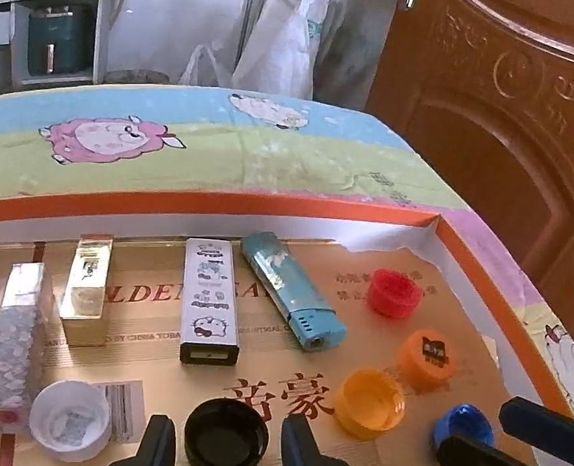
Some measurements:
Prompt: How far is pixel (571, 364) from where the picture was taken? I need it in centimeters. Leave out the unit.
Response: 25.2

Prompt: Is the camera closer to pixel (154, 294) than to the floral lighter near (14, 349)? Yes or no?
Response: No.

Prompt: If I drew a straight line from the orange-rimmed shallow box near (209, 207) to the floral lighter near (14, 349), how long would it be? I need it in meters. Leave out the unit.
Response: 0.131

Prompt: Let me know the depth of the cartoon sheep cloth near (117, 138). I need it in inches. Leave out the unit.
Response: 13.2

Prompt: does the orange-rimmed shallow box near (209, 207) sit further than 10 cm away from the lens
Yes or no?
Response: Yes.

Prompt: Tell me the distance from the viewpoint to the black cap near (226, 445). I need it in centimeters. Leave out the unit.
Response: 13.0

